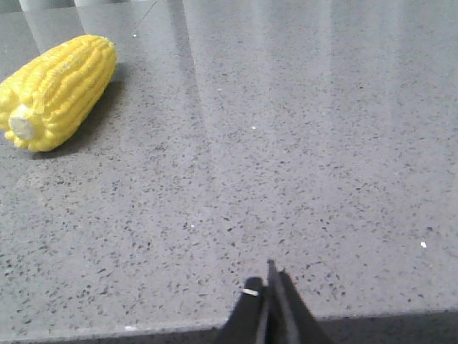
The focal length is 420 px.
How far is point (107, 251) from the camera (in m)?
0.204
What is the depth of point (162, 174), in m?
0.257
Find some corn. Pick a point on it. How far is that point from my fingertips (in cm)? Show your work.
Where the fingertips would meet: pixel (273, 308), depth ≈ 11.7 cm
Corn: pixel (41, 103), depth ≈ 26.2 cm
Forward = object depth - fingertip depth = 26.2 - 11.7 = 14.5 cm
Right of the fingertips ≈ -14.0 cm
Down from the fingertips ≈ -8.8 cm
Distance = √(forward² + right² + down²) = √(14.5² + (-14.0)² + (-8.8)²) = 22.0 cm
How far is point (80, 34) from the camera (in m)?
0.538
